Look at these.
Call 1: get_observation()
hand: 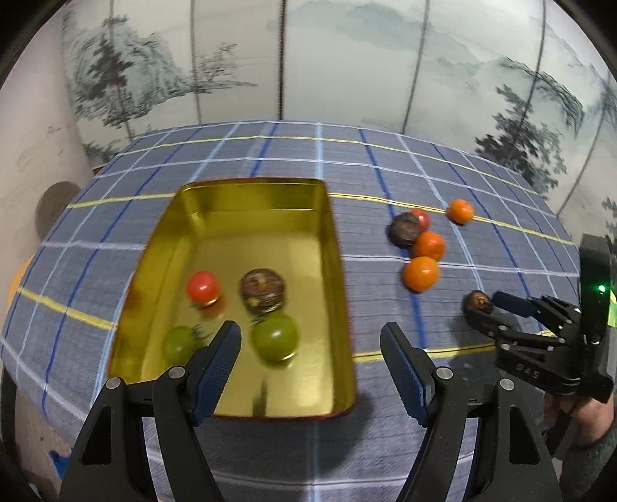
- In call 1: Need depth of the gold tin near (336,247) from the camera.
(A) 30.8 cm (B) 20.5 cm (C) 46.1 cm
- B
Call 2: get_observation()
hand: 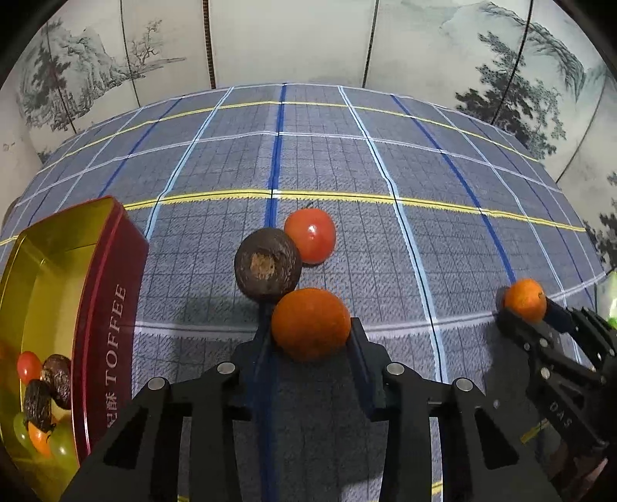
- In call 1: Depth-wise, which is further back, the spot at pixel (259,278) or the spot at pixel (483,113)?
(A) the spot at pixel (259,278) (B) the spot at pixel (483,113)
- B
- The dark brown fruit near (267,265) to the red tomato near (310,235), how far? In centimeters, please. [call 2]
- 3.0 cm.
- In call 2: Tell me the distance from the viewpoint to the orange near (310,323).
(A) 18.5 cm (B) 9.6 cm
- B
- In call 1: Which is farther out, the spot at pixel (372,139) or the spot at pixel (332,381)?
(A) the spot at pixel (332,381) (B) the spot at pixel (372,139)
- B
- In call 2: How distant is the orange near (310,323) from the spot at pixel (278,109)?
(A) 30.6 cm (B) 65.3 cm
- A
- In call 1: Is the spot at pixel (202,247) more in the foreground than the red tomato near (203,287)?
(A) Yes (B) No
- B
